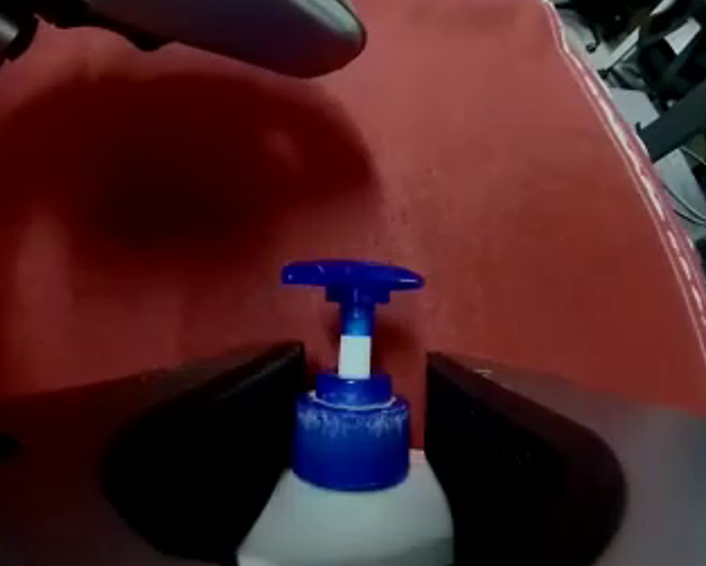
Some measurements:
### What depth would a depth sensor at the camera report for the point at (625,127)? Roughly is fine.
0.22 m

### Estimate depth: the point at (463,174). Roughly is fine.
0.18 m

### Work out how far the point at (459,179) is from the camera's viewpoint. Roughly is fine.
0.18 m

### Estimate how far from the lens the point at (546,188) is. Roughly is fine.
0.19 m

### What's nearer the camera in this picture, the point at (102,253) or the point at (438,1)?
the point at (102,253)

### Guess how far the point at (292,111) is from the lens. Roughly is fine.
0.17 m

